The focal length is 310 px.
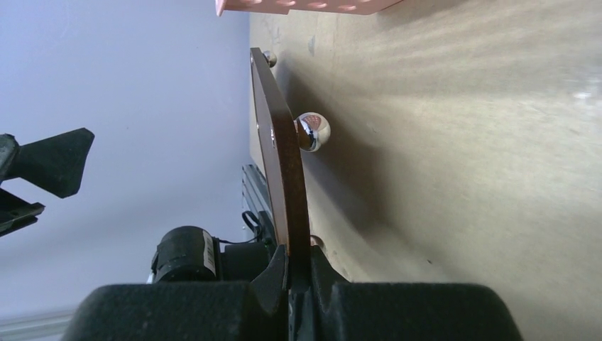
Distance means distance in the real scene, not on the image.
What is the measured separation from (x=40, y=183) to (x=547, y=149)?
0.40 meters

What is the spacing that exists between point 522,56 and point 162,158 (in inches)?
24.07

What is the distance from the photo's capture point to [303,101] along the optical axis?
297mm

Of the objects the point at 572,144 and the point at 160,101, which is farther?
the point at 160,101

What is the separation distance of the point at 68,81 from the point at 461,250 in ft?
2.08

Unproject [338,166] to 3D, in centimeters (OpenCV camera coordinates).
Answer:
(2.4, -0.6, 22.7)

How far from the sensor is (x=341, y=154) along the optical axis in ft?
0.73

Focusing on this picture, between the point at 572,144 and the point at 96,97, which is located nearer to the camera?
the point at 572,144

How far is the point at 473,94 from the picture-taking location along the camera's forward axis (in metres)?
0.11

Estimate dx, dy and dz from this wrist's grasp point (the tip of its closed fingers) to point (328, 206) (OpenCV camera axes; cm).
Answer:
(2.0, -1.0, 10.5)

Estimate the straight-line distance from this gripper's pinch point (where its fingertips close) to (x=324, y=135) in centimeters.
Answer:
5.5

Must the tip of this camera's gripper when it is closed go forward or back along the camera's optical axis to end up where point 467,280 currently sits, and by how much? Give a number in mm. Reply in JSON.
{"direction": "back", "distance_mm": 26}

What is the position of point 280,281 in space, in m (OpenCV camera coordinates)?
(-0.008, 0.032, 0.093)

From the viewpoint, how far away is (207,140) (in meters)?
0.61

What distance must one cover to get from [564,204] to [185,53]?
1.959 ft

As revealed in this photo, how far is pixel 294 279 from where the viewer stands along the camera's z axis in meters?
0.13

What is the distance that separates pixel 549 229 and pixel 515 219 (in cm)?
1.1

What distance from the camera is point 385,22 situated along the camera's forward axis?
0.16m

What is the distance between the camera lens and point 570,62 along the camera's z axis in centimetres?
8.3

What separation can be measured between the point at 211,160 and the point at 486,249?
582 millimetres

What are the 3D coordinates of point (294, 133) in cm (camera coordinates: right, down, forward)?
(-0.5, -1.7, 13.0)

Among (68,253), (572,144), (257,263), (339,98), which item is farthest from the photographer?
(68,253)

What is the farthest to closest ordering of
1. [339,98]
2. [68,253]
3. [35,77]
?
[68,253] > [35,77] > [339,98]

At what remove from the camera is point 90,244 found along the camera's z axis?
0.60 meters

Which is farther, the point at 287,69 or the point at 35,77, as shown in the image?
the point at 35,77

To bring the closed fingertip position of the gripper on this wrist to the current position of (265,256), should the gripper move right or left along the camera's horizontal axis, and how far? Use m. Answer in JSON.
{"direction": "left", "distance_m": 0.048}

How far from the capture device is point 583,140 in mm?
81
